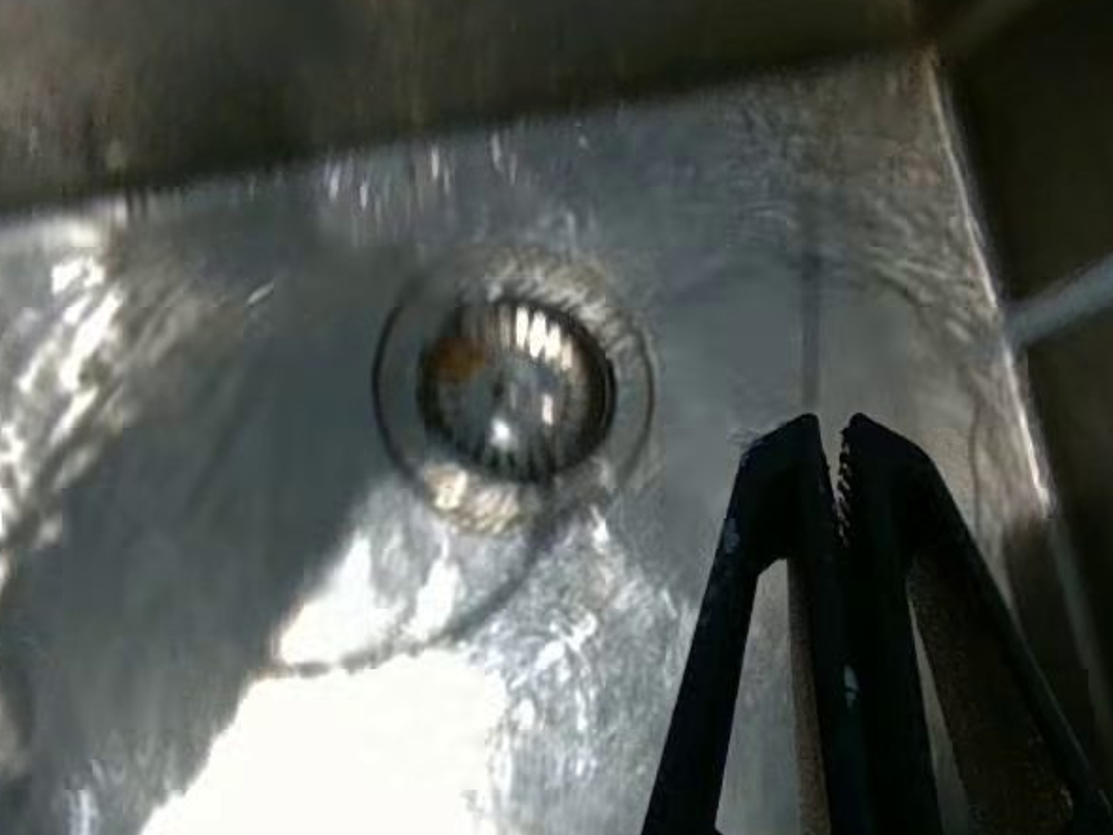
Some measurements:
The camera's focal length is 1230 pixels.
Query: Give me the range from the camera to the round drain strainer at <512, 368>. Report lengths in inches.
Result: Roughly 20.6 inches.
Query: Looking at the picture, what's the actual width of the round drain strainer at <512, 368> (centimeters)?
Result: 11.6 centimeters wide.
